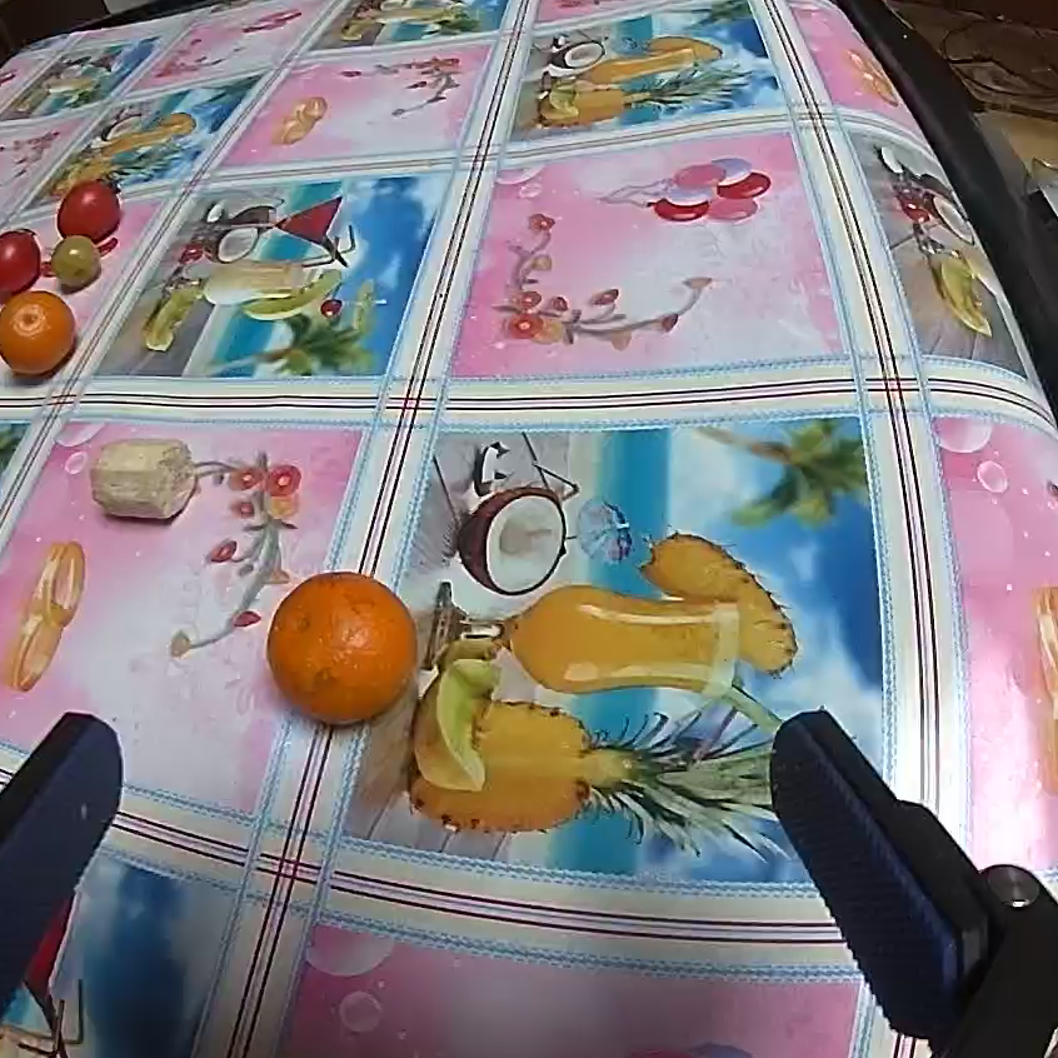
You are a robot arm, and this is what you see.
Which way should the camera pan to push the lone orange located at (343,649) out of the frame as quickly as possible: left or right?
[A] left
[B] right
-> B
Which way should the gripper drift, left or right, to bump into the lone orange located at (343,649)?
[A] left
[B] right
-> A
